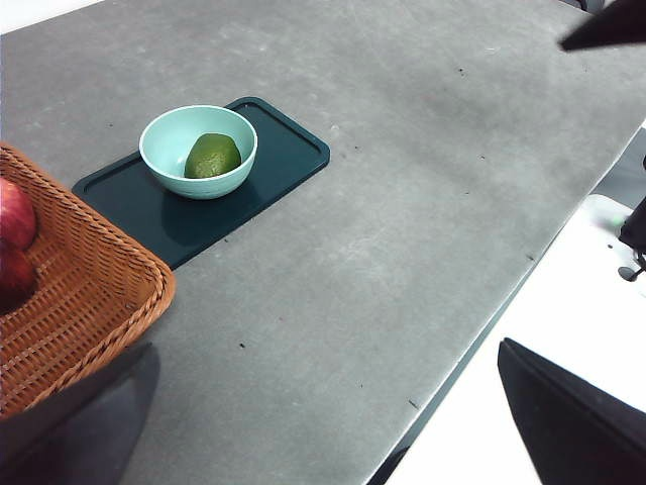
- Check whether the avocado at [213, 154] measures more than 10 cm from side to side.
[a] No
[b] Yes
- [a] No
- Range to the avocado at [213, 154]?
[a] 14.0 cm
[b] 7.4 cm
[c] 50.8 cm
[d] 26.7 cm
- [c] 50.8 cm
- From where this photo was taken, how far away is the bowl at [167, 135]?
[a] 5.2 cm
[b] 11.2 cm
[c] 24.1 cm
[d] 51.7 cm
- [d] 51.7 cm
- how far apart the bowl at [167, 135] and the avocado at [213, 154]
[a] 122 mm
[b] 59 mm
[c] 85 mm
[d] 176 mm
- [b] 59 mm
